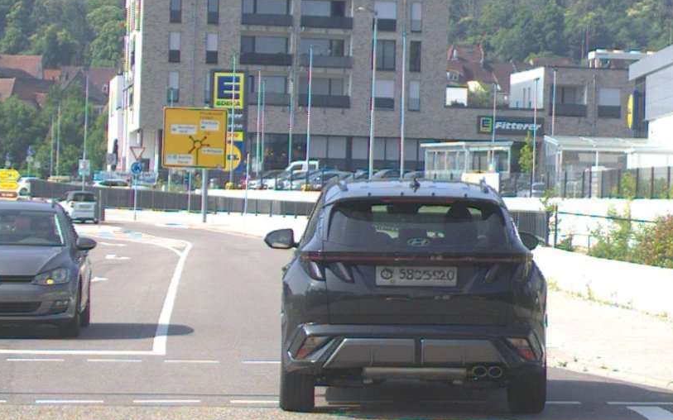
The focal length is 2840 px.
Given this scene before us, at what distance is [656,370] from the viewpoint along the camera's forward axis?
81.2 feet

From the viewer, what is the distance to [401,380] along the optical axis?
19.0 m

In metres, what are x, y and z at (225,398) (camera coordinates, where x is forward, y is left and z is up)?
(21.22, 0.83, -1.40)

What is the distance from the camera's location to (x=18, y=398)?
825 inches

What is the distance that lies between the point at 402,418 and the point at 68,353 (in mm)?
7498

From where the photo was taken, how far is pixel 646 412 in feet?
67.0

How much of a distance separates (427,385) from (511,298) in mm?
836

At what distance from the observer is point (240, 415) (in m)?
19.7

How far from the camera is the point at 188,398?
21.2m

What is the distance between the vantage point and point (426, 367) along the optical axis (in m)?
18.7

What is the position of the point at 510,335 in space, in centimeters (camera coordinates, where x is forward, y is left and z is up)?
(1860, -114, -82)

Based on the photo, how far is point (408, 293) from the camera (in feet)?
61.4

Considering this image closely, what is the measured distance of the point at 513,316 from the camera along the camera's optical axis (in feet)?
61.4

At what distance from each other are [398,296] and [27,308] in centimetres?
1166

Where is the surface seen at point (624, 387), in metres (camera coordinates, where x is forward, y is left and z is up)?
(22.74, -2.32, -1.42)
